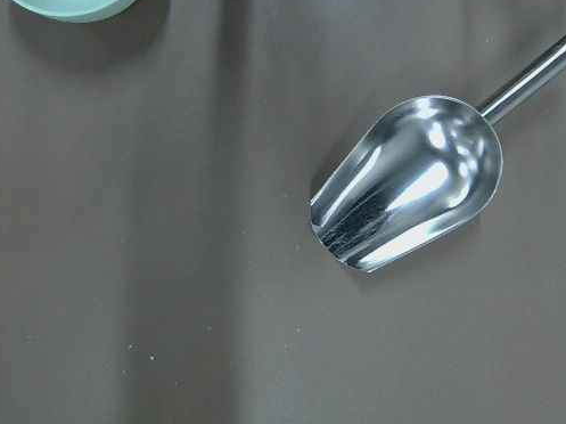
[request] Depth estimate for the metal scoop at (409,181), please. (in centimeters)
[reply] 39.4 centimeters, roughly.
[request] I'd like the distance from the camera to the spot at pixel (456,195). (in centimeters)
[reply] Somewhere near 39.1 centimeters.
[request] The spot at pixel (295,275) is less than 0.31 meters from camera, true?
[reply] No.
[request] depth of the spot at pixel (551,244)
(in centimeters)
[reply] Looks like 41.3 centimeters.
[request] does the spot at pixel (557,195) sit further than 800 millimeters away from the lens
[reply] No.
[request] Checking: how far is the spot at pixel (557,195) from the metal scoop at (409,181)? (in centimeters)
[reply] Straight line: 12.1 centimeters.
